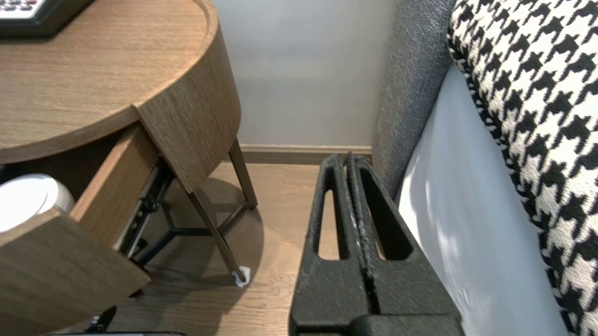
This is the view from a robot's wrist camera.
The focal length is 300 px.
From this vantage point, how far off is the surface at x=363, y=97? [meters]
0.756 meters

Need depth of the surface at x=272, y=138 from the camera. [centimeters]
93.4 centimeters

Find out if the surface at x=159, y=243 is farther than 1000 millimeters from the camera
No

